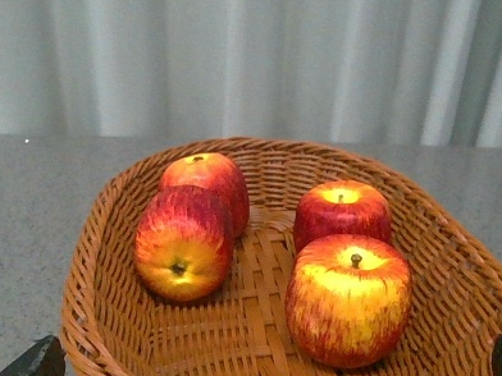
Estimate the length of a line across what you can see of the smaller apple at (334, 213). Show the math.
Physical size ≈ 6.2 cm
Edges: (295, 217), (389, 209)
Apparent size = sqrt((389 - 295)^2 + (217 - 209)^2) = 94 px
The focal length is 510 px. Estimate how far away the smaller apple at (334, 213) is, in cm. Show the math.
Depth = focal length * physical size / apparent size = 510 * 6.2 / 94 = 33.6 cm
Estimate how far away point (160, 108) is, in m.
0.680
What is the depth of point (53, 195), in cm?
50.9
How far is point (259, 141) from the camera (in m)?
0.460
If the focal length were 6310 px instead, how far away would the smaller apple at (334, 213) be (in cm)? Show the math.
Depth = focal length * physical size / apparent size = 6310 * 6.2 / 94 = 416.2 cm
